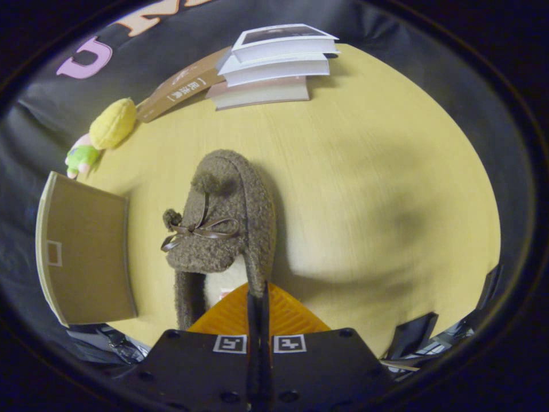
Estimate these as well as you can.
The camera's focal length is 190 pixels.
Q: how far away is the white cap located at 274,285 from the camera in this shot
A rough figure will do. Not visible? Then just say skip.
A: skip
Q: the depth at the brown book located at 180,86? A rough figure will do. Not visible? Then just say skip.
A: 259 millimetres
Q: How much distance separates the camera from the surface at 247,208? A rough figure will do.
A: 145 millimetres
Q: How much distance separates the camera from the surface at 278,178? A rough figure will do.
A: 216 millimetres
